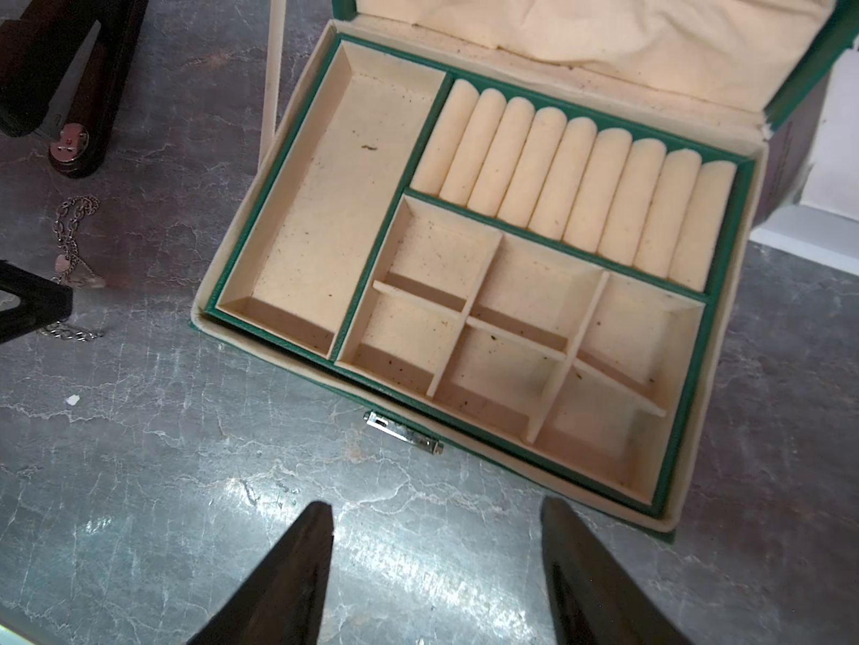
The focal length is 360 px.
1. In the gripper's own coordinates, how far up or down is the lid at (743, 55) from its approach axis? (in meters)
The gripper's vertical error to the lid at (743, 55), expressed in its own frame, is 0.113 m up.
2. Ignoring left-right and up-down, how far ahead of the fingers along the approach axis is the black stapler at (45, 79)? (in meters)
Around 0.203 m to go.
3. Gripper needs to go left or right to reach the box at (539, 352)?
Hmm, right.
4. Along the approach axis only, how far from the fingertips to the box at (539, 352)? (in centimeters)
Roughly 7.8 cm ahead of the tips.
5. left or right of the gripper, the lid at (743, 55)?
Right, that's it.
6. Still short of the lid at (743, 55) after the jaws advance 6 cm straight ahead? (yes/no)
yes
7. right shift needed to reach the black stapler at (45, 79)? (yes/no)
no
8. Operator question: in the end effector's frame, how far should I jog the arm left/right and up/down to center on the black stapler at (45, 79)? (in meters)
The gripper should go 0.248 m left and 0.111 m up.
